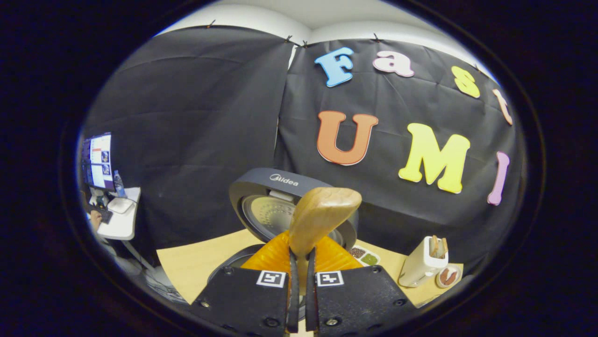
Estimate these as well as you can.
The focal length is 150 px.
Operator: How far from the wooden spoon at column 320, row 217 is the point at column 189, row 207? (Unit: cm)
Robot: 118.2 cm
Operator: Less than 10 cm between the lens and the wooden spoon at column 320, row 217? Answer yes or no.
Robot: Yes
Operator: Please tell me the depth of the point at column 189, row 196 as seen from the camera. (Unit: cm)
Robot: 86.4 cm
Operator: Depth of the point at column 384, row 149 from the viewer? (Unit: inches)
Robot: 24.4 in
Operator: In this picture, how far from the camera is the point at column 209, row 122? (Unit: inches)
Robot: 33.0 in
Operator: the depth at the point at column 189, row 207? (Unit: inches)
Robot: 34.4 in
